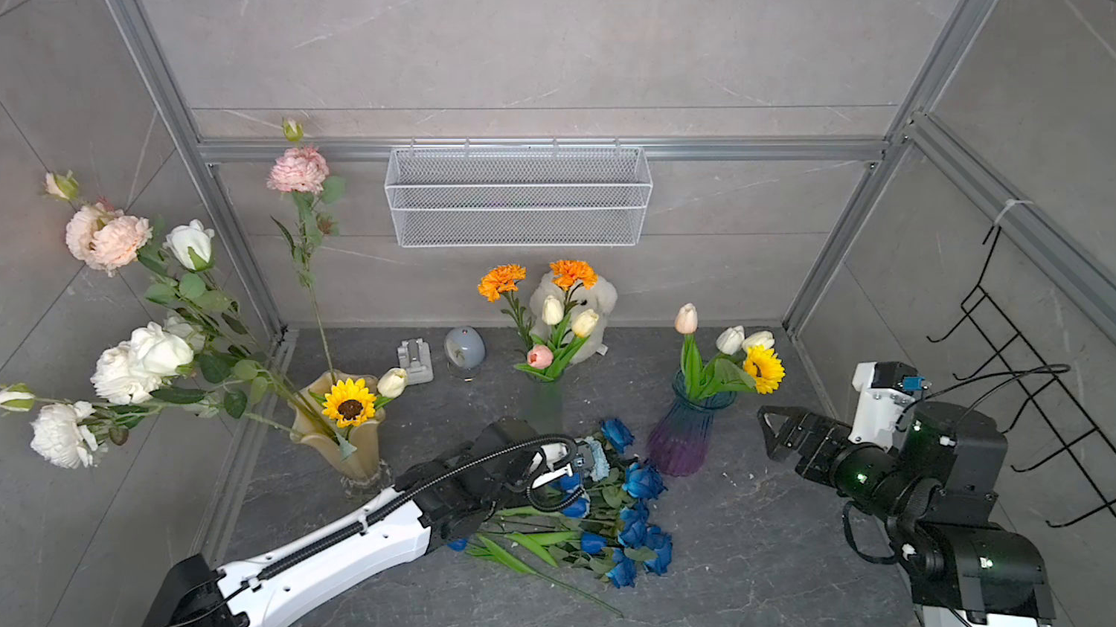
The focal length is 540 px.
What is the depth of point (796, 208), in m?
1.056
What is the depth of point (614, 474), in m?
0.916
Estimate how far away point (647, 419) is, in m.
1.073
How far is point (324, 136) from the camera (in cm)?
92.6
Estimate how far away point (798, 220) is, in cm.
106.6
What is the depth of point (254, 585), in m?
0.437
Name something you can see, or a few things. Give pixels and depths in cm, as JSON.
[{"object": "pink rose", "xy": [297, 169], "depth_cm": 74.8}, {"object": "small white rose", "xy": [58, 433], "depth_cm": 52.6}, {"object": "peach rose pair top", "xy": [103, 236], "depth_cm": 62.5}, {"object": "white rose tall stem", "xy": [190, 242], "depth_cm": 70.2}]
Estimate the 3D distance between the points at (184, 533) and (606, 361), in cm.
85.2
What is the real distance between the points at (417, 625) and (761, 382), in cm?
62.6
